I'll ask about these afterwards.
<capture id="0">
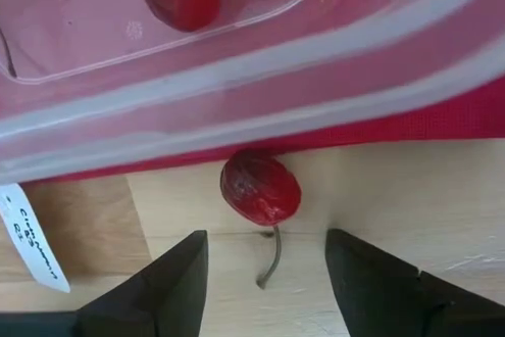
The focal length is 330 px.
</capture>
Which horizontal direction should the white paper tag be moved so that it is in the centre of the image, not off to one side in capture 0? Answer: right
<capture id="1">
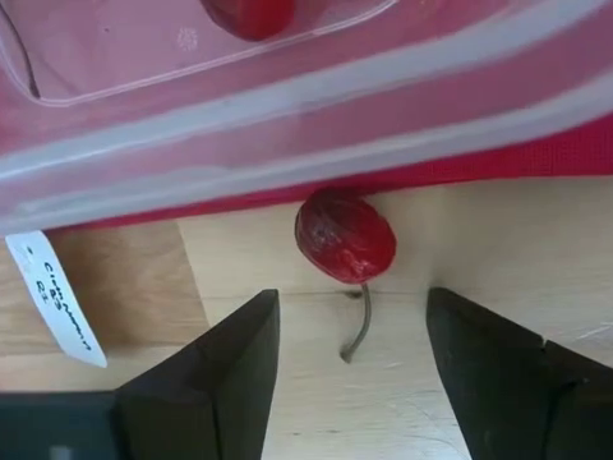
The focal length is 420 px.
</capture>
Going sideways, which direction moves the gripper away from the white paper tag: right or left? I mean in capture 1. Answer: right
